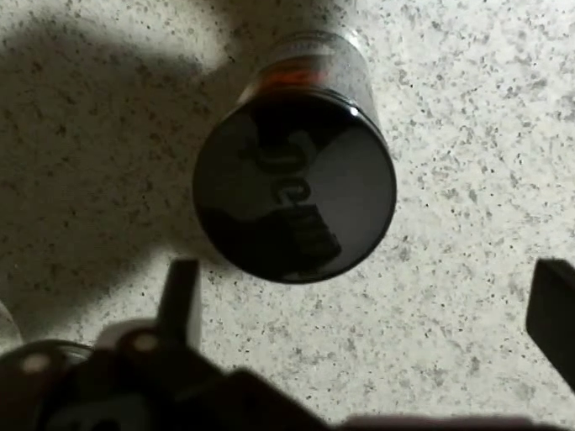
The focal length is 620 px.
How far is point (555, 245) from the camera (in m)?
0.45
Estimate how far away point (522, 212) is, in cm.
44.5
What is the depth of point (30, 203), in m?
0.49
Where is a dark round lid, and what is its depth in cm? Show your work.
Position in the image: (296, 189)
Opposite edges: (193, 186), (395, 186)
Apparent size = 395 − 193 = 202 px
True size ≈ 7.5 cm
Distance from the camera = focal length × true size ÷ apparent size = 620 × 7.5 ÷ 202 = 23.0 cm
